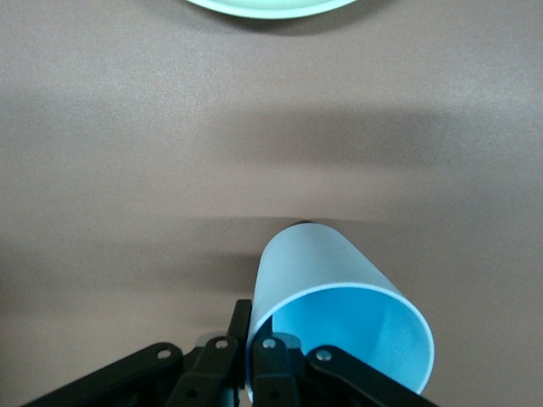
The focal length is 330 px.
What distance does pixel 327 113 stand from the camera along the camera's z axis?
0.185m

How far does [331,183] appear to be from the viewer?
197mm

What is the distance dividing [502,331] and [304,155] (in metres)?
0.186

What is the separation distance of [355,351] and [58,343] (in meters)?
0.205

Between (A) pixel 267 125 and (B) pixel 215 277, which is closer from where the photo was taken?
(A) pixel 267 125

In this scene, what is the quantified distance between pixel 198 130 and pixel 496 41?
0.554 feet

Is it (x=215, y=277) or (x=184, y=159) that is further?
(x=215, y=277)

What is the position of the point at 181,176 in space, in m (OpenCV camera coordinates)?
(-0.055, -0.018, 0.196)

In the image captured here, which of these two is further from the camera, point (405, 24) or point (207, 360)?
point (405, 24)

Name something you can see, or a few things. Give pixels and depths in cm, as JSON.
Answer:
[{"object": "cup", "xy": [327, 271], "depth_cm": 12.4}]

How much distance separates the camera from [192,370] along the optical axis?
97 mm

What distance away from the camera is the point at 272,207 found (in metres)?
0.201

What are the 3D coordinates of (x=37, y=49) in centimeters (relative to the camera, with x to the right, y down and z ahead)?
(-12.7, -8.5, 17.5)

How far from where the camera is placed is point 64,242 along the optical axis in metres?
0.208

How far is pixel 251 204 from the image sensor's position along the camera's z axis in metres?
0.201

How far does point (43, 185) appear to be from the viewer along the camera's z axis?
19.7 cm

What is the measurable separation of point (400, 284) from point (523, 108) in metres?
0.126

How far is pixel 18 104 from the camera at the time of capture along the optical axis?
184 mm
